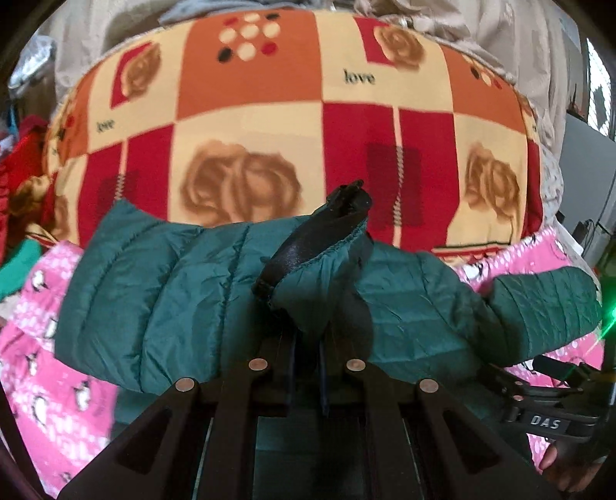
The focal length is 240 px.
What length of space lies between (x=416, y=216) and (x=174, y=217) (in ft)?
1.348

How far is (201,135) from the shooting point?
32.6 centimetres

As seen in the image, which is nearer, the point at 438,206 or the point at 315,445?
the point at 315,445

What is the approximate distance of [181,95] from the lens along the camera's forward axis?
0.303 metres

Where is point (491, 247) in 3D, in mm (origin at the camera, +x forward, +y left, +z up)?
(382, -376, 23)

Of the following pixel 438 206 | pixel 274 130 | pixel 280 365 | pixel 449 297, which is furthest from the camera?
pixel 438 206

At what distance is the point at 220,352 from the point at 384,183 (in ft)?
1.138

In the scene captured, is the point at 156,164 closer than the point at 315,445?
No

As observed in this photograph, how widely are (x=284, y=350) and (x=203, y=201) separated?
33.3 cm

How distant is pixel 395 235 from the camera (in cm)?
37.7

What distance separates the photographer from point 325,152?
34.5cm

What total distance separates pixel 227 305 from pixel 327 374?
0.078 m

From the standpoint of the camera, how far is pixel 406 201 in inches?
14.59

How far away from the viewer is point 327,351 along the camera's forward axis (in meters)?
0.082

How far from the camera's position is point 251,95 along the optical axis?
312 mm

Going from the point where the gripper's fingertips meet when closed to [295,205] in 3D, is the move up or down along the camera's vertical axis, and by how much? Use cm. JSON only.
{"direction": "up", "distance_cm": 11.6}

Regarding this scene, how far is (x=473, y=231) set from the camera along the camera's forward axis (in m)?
0.388

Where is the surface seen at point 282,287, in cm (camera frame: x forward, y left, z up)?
(9.6, 1.1, -1.2)

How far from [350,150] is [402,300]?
242 mm

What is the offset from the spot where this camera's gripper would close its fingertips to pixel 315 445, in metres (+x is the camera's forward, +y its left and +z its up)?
(0.024, -0.007, -0.123)

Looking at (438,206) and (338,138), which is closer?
(338,138)

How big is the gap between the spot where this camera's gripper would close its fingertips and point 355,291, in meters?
0.192

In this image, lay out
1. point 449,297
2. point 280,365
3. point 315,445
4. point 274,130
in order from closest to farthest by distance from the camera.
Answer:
point 280,365 → point 315,445 → point 449,297 → point 274,130

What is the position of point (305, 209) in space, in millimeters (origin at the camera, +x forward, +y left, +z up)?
(361, 4, 75)

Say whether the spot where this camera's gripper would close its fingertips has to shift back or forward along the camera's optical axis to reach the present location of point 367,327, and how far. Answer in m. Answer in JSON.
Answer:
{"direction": "forward", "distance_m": 0.135}

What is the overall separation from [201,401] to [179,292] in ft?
0.267

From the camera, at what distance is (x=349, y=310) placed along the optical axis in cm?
27.9
